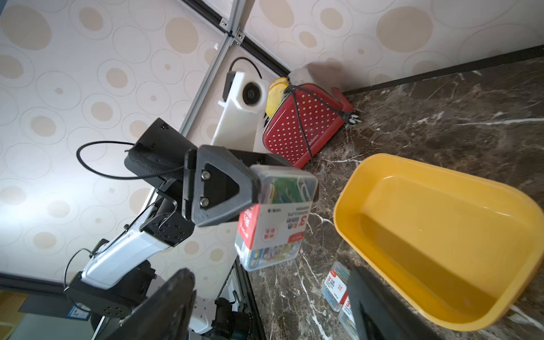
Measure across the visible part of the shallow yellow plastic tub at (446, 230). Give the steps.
True size ≈ 16.2 cm
Edges: (401, 295), (471, 175)
Size in the image = √((471 - 401)² + (295 - 175)²) = 139 px
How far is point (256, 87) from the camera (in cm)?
19.4
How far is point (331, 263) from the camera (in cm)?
43.0
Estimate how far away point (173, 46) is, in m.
0.646
